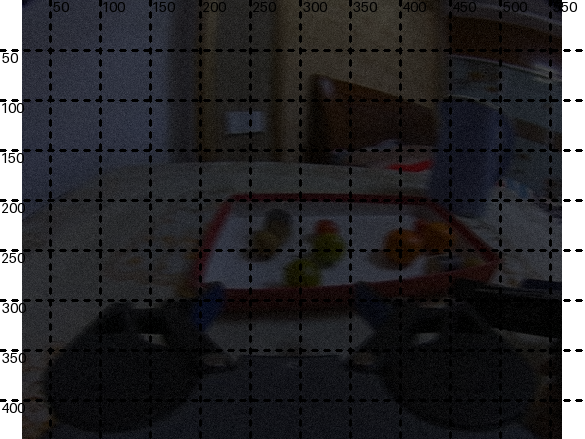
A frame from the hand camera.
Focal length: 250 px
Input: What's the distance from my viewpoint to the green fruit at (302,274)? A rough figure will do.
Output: 21 cm
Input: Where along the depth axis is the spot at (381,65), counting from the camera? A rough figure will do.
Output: 152 cm
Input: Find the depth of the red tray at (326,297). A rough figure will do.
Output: 20 cm
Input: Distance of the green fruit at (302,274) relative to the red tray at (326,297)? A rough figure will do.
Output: 3 cm
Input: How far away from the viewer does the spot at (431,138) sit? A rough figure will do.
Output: 221 cm
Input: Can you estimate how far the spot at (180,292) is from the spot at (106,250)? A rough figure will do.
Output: 15 cm
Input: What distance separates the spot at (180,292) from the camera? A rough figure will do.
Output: 22 cm
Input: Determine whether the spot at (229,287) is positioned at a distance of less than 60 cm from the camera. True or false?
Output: True
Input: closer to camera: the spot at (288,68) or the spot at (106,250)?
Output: The spot at (106,250)
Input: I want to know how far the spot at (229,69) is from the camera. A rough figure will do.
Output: 85 cm
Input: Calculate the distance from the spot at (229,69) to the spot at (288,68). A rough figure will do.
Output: 35 cm
